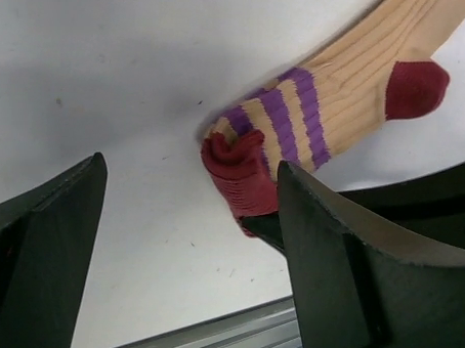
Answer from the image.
To grasp the sock seen at (375, 76), the jaws have to slide right.
Moving straight along its axis, the tool tip reaches the level of the sock seen at (375, 76) after 99 mm.
